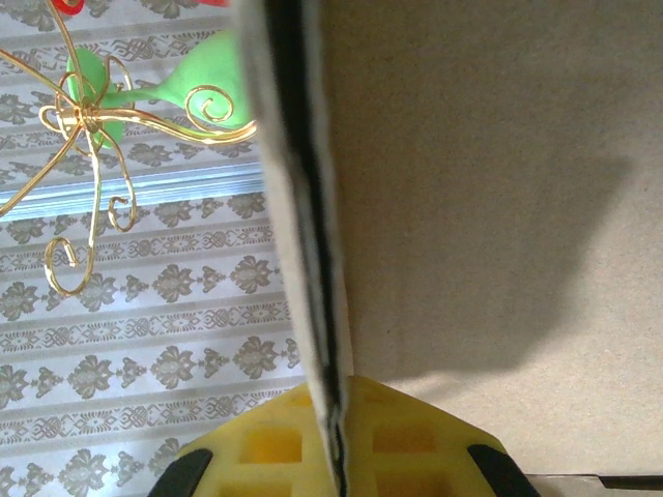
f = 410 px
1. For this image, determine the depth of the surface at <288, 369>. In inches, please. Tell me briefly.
The z-distance from the camera to the surface at <288, 369> is 26 inches.
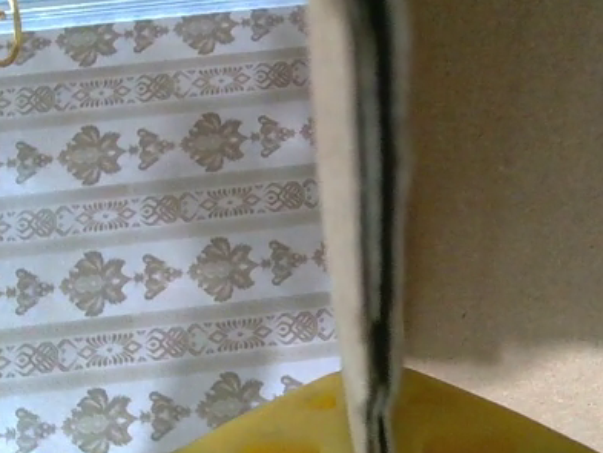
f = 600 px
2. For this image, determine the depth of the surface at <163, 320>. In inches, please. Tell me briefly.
The z-distance from the camera to the surface at <163, 320> is 26 inches.
